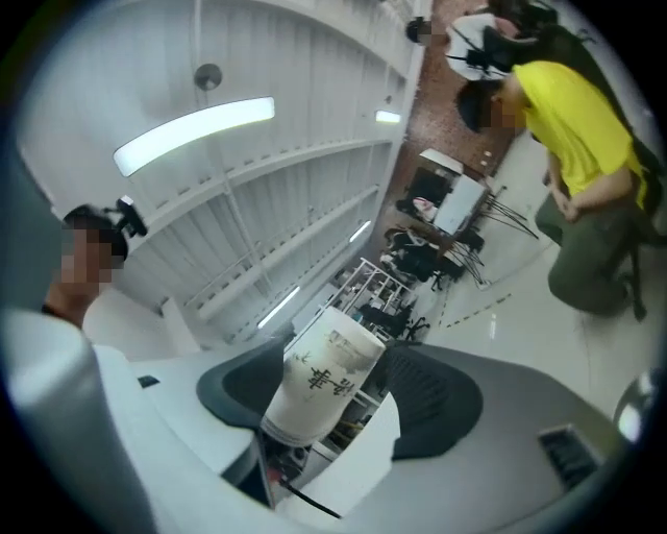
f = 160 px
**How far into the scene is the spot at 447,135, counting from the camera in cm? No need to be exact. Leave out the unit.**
278

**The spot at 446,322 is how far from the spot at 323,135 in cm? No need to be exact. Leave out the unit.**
347

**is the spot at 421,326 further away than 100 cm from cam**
Yes.

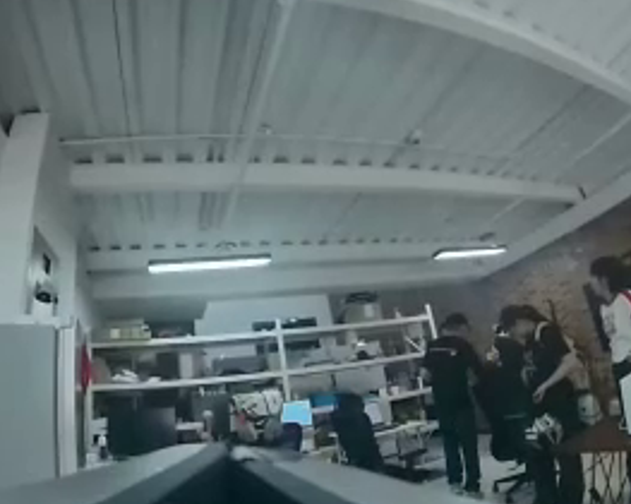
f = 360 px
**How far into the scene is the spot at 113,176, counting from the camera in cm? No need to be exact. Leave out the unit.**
237

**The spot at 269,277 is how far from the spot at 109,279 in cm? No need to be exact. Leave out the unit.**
199

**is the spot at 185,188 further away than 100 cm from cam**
Yes.

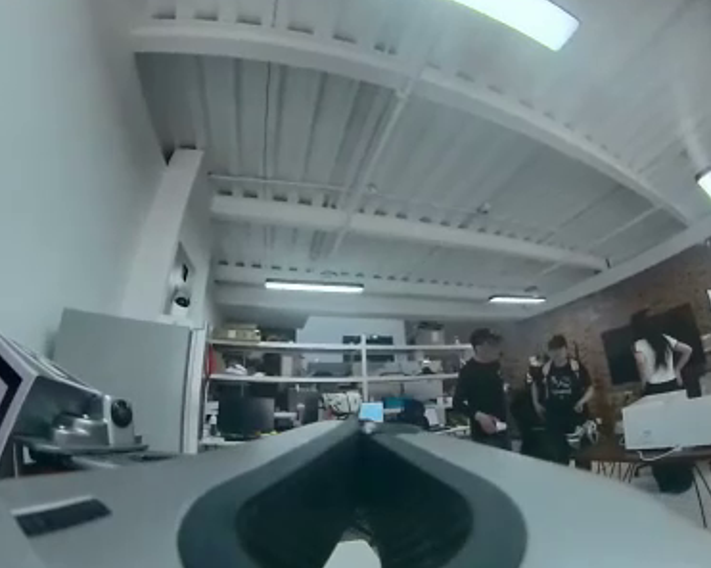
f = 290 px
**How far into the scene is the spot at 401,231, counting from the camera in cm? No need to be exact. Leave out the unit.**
297

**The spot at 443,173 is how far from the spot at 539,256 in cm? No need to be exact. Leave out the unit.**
215

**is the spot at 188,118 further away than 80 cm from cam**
Yes.

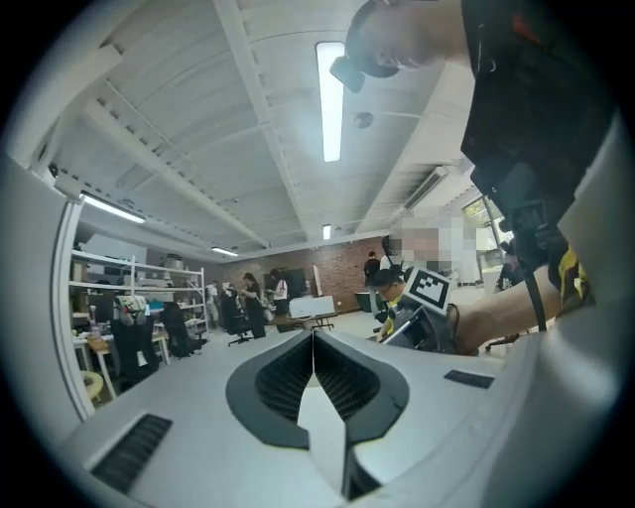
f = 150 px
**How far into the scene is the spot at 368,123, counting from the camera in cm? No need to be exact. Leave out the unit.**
117

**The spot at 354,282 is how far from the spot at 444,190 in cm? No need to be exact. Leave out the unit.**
398

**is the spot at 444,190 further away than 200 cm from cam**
Yes.

